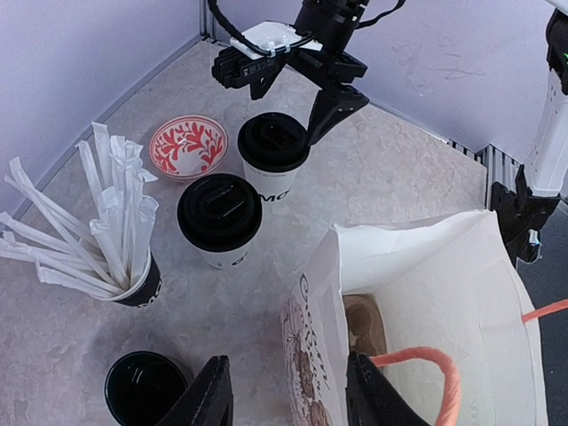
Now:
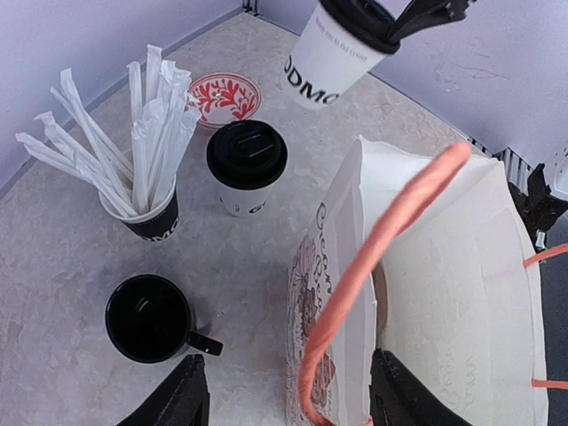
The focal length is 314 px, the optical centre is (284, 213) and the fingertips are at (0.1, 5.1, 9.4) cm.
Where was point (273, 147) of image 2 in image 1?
[246, 203]
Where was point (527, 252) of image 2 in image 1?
[525, 307]
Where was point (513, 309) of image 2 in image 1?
[513, 361]
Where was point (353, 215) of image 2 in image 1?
[335, 310]
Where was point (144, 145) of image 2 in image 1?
[107, 235]
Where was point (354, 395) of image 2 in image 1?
out of view
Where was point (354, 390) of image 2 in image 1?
out of view
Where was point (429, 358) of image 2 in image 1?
[432, 396]
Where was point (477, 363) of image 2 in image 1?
[480, 407]
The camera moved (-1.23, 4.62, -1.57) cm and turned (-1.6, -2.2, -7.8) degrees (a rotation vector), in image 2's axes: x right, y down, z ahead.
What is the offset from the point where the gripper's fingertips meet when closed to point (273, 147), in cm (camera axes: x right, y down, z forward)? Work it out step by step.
In image 1: (246, 203)
Lens distortion: small
Without the rotation = (246, 203) rotated by (1.6, 2.2, 7.8) degrees = (260, 190)
Parallax in y = 190 - 147 = 43 px
Pixels from centre = 190 - 213 = -23 px
Depth = (focal length * move down - pixels from centre * move ahead) / parallax = (314 * 4.62 - (-23) * (-1.57)) / 43 = (1450.68 - 36.11) / 43 = 1414.57 / 43 = 32.9 cm
Right of the camera = (x - centre x) * depth / focal length = (273 - 284) * 32.9 / 314 = -1.2 cm
Down from the camera = (y - centre y) * depth / focal length = (147 - 213) * 32.9 / 314 = -6.9 cm
From the fingertips = (right, down, depth) - fingertips = (-1.2, -6.9, 32.9) - (0.1, 5.1, 9.4) = (-1.3, -12.0, 23.5) cm
Would closing now pinch that exact spot? no
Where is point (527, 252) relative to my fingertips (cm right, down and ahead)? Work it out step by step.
In image 1: (525, 307)
Lens distortion: too large to triangulate
Estimated depth ≈ 15.7 cm
Right of the camera ≈ 15.4 cm
Down from the camera ≈ 2.5 cm
From the fingertips = (right, down, depth) - fingertips = (15.4, 2.5, 15.7) - (0.1, 5.1, 9.4) = (15.3, -2.6, 6.3) cm
Would closing now pinch that exact spot? no
